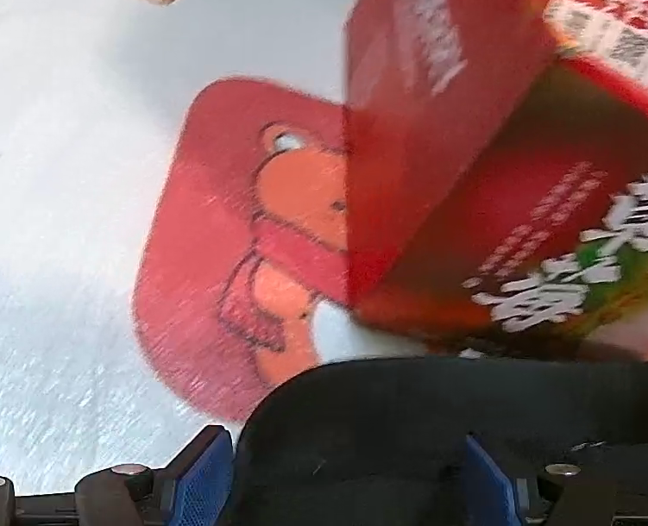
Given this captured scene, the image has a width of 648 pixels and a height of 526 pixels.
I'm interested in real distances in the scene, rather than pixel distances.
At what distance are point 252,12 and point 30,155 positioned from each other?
6.88 inches

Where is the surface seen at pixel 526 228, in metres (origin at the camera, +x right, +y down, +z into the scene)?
(0.062, -0.011, 0.188)

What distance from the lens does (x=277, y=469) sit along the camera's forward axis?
0.503ft

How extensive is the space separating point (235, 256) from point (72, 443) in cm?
9.3

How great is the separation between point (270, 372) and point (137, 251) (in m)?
0.062

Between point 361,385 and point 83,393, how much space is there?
0.082 metres

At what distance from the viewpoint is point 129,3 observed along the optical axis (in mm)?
302

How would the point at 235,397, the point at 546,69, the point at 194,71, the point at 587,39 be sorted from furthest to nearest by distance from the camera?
the point at 587,39, the point at 194,71, the point at 235,397, the point at 546,69

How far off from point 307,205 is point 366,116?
0.053m

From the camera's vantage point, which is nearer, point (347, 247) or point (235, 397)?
point (235, 397)

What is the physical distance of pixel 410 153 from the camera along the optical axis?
0.713 feet

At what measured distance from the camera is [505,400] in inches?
6.64

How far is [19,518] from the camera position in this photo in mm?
83

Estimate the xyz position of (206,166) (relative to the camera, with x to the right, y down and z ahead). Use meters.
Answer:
(-0.047, -0.039, 0.253)

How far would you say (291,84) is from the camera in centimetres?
31.3

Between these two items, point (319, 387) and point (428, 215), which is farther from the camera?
point (428, 215)

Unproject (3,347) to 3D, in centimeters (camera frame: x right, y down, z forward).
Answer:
(-9.6, 2.4, 17.3)

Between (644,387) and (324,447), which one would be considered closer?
(324,447)

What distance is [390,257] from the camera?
0.209m

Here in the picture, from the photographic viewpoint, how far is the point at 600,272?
202mm

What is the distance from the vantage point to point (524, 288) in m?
0.211

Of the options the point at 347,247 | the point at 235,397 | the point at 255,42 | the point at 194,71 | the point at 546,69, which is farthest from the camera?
the point at 255,42

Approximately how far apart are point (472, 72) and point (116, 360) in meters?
0.140
